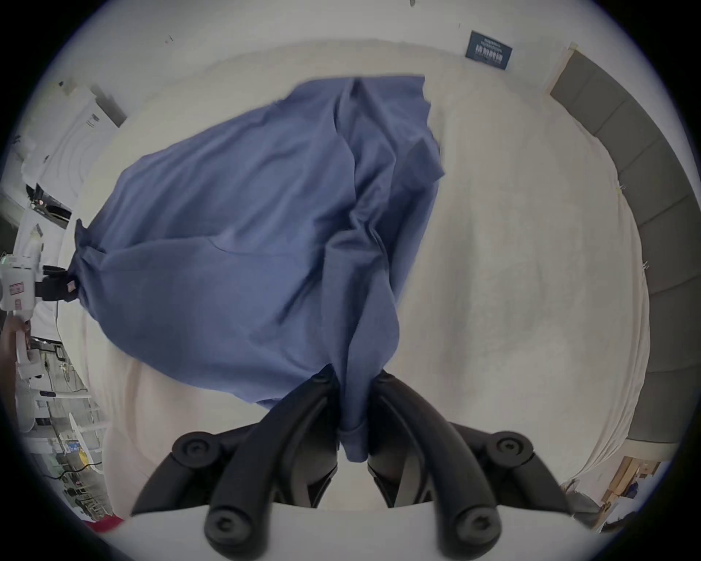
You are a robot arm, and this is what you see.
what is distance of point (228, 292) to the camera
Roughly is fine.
17 centimeters
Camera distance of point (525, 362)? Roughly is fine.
15 centimeters
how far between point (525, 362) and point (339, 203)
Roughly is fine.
24 centimeters
